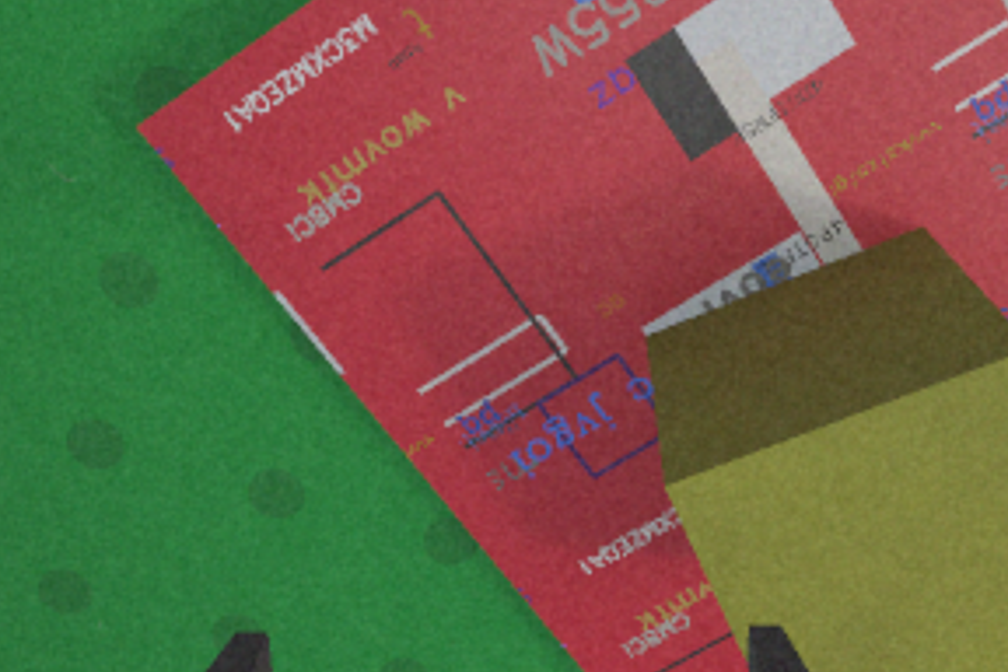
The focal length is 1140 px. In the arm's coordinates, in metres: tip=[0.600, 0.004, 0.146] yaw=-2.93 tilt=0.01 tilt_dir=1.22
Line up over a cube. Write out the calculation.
Cube: at (883, 484)
Spot straight below the gripper: (539, 335)
Error right in the picture ≈ 0.059 m
Error up in the picture ≈ 0.000 m
Picture right, in the arm's axes = (cos(yaw), sin(yaw)) = (cos(-2.93), sin(-2.93)) = (-0.978, -0.210)
Picture up, in the arm's axes = (-sin(yaw), cos(yaw)) = (0.210, -0.978)
Move = error right × picture right + error up × picture up = 0.059 × (-0.978, -0.210) + 0.000 × (0.210, -0.978) = (-0.058, -0.012) m
New position = tip + move = (0.600, 0.004) + (-0.058, -0.012) = (0.542, -0.008) m
Length of the move = √((-0.058)² + (-0.012)²) = 0.059 m
Lined up already (within 0.02 m)? 0.059 ≥ 0.02, so no
